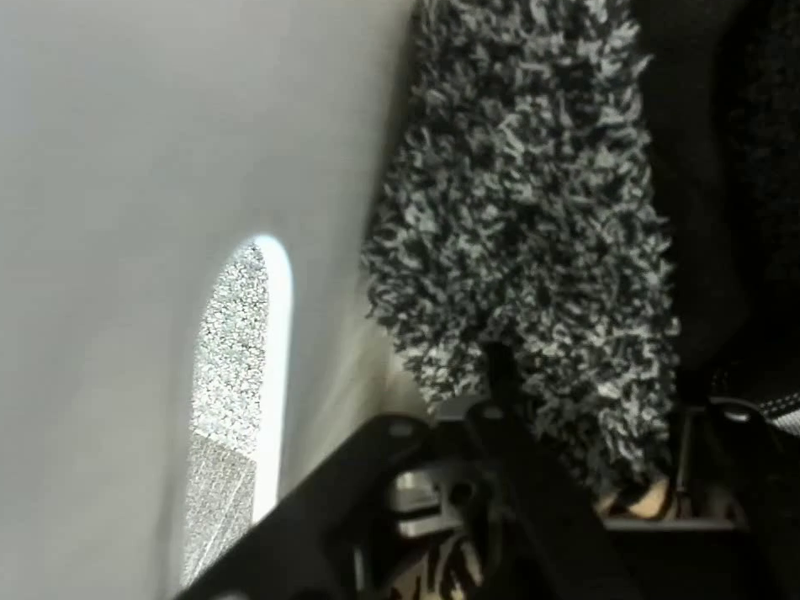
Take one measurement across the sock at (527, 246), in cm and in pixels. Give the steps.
True span ≈ 6.6 cm
Endpoints: (362, 246), (669, 246)
Span in pixels = 669 - 362 = 307 px
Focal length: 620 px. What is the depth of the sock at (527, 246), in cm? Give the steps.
Depth = focal length × true span / span in pixels = 620 × 6.6 / 307 = 13.3 cm
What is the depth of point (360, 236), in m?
0.134
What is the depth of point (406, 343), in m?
0.143
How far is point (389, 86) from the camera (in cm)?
13.1
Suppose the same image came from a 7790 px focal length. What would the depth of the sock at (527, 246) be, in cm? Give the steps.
Depth = focal length × true span / span in pixels = 7790 × 6.6 / 307 = 167.5 cm
